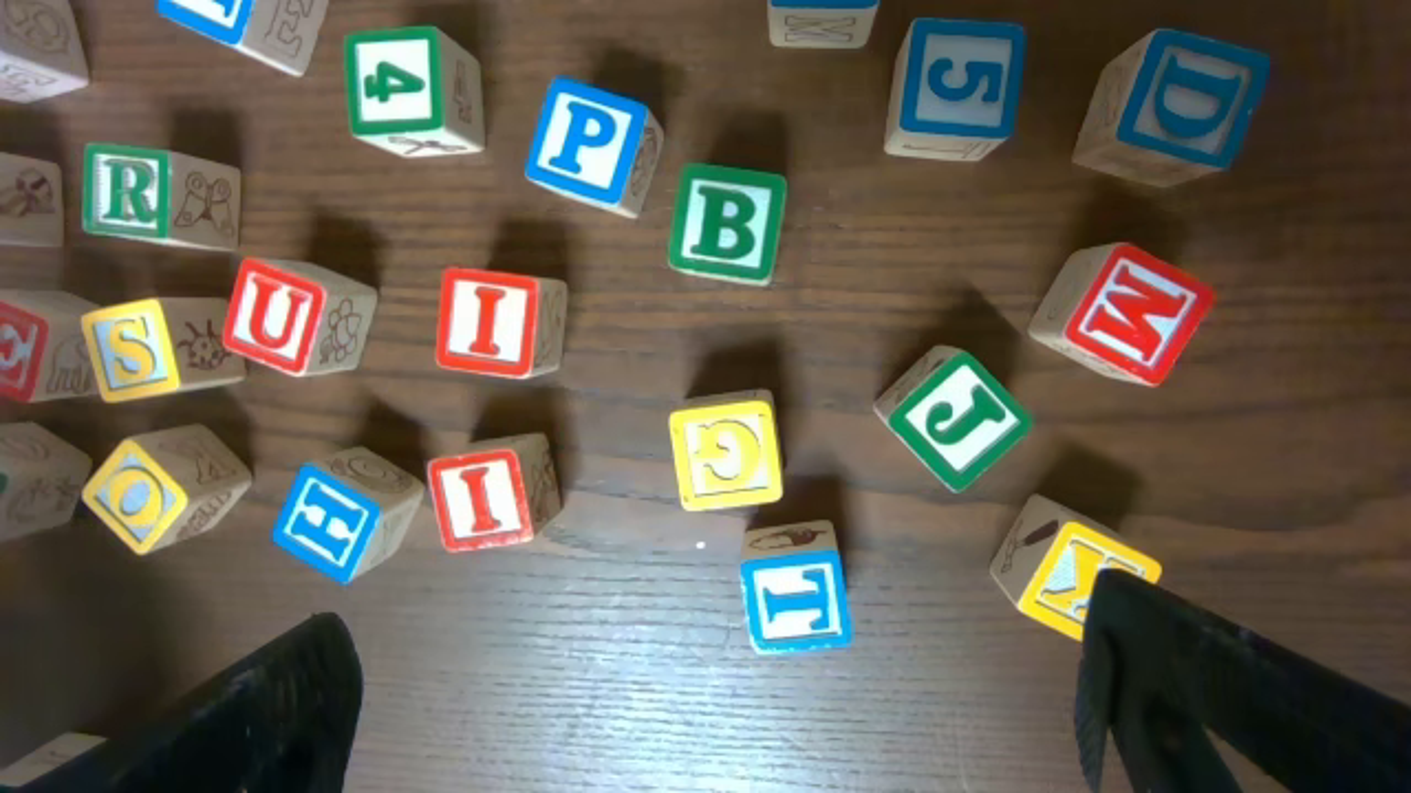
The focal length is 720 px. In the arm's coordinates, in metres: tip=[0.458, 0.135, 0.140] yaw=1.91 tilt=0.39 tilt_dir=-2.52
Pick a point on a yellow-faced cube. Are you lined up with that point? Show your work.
Yellow-faced cube: at (722, 426)
Going straight down, the gripper lands at: (745, 490)
Offset right in the picture ≈ -0.007 m
Offset up in the picture ≈ 0.019 m
Picture right, in the arm's axes = (cos(yaw), sin(yaw)) = (cos(1.91), sin(1.91)) = (-0.333, 0.943)
Picture up, in the arm's axes = (-sin(yaw), cos(yaw)) = (-0.943, -0.333)
Move = offset right × picture right + offset up × picture up = -0.007 × (-0.333, 0.943) + 0.019 × (-0.943, -0.333) = (-0.016, -0.013) m
Goal = tip + move = (0.458, 0.135) + (-0.016, -0.013) = (0.442, 0.122) m
Distance to move = √((-0.016)² + (-0.013)²) = 0.021 m
Lined up (within 0.02 m)? 0.021 ≥ 0.02, so no
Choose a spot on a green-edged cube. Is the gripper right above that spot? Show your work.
Green-edged cube: at (728, 223)
Going straight down, the gripper lands at: (745, 490)
Offset right in the picture ≈ -0.005 m
Offset up in the picture ≈ 0.077 m
Picture right, in the arm's axes = (cos(yaw), sin(yaw)) = (cos(1.91), sin(1.91)) = (-0.333, 0.943)
Picture up, in the arm's axes = (-sin(yaw), cos(yaw)) = (-0.943, -0.333)
Move = offset right × picture right + offset up × picture up = -0.005 × (-0.333, 0.943) + 0.077 × (-0.943, -0.333) = (-0.071, -0.030) m
Goal = tip + move = (0.458, 0.135) + (-0.071, -0.030) = (0.387, 0.105) m
Distance to move = √((-0.071)² + (-0.030)²) = 0.077 m
Lined up (within 0.02 m)? 0.077 ≥ 0.02, so no
